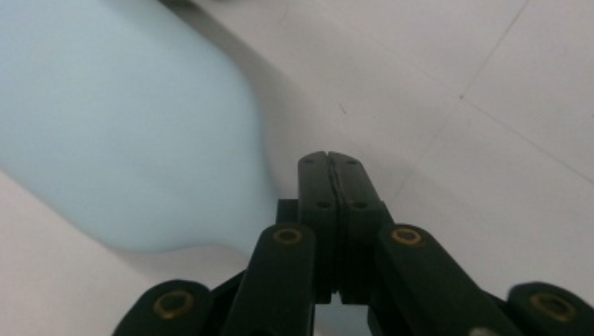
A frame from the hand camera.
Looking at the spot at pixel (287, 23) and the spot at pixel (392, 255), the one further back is the spot at pixel (287, 23).
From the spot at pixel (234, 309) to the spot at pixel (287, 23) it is 11.9 cm.
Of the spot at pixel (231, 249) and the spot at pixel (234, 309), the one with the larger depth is the spot at pixel (231, 249).
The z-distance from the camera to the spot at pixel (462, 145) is 13.3 cm.
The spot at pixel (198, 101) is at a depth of 10.6 cm.
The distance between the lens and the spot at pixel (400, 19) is 13.9 cm.
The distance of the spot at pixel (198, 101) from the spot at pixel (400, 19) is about 8.8 cm.
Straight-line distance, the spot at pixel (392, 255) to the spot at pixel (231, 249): 7.6 cm.
